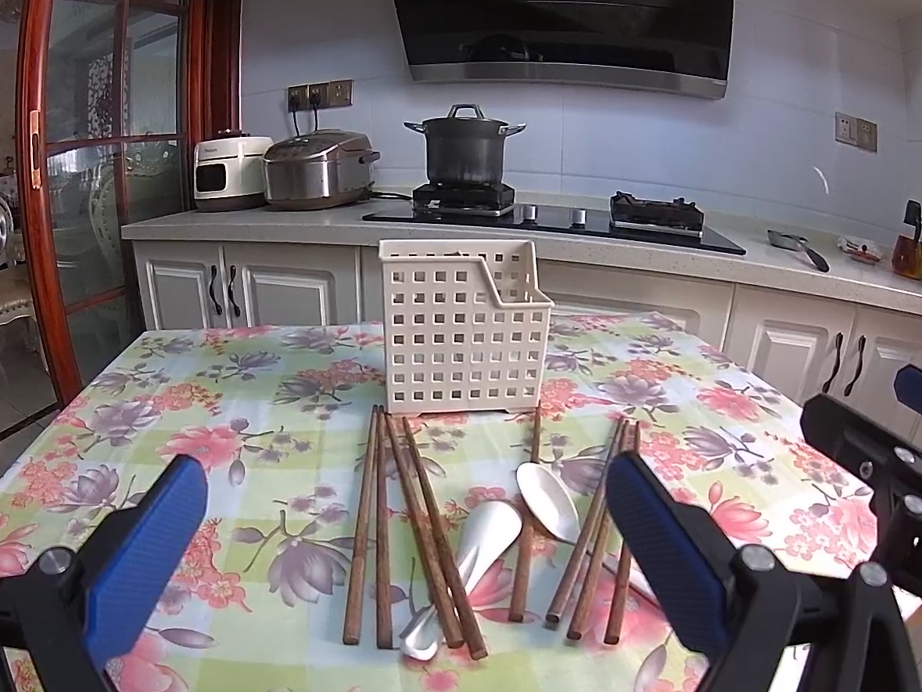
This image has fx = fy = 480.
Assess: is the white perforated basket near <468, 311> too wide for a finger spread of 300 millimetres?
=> no
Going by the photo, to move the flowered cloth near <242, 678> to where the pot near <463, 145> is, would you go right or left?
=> right
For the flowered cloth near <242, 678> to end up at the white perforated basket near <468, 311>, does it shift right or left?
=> right
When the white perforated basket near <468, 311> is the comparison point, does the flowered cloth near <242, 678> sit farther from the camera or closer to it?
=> closer
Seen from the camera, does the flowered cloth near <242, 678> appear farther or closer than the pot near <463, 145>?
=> closer
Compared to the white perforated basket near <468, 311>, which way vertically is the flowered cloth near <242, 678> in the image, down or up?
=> down
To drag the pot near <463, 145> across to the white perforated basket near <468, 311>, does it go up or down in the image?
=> down
